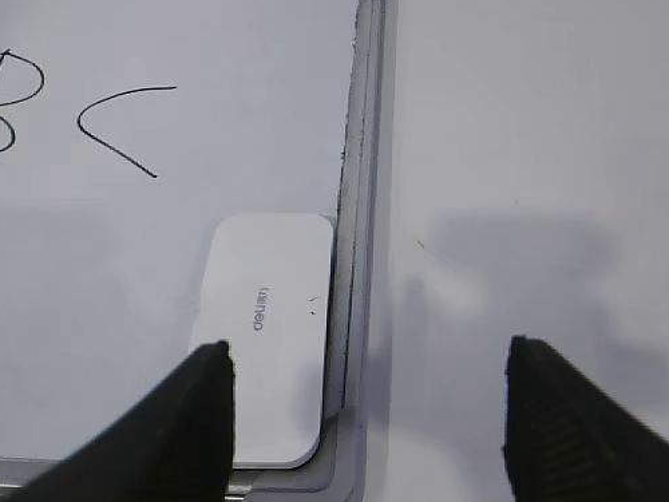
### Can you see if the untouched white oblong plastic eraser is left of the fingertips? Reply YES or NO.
YES

